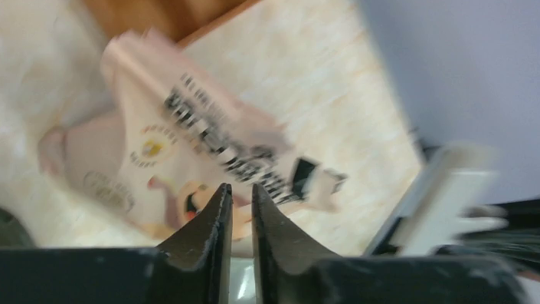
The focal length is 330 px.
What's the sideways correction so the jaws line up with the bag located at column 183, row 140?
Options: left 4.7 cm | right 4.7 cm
left 4.7 cm

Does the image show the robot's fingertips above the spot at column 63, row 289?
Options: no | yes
yes

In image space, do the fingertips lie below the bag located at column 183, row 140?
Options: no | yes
yes

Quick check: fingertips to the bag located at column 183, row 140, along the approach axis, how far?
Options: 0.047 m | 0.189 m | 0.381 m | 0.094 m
0.094 m

